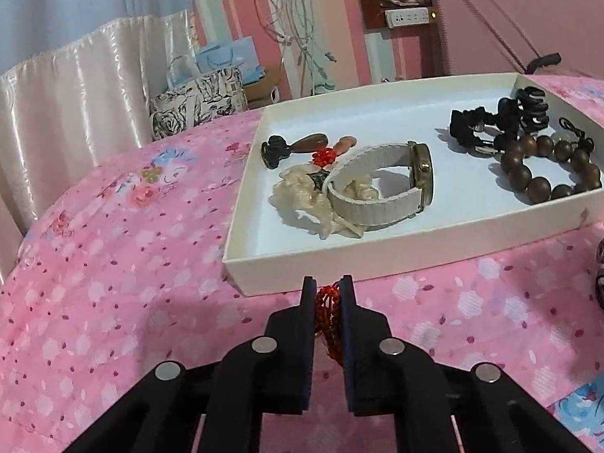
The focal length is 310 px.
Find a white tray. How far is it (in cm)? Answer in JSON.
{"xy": [252, 260], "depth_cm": 16.0}
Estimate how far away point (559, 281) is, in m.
0.140
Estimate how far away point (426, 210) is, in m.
0.210
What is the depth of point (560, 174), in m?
0.209
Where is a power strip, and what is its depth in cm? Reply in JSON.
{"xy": [406, 17], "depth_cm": 85.2}
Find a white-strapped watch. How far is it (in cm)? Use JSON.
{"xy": [415, 155], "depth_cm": 19.4}
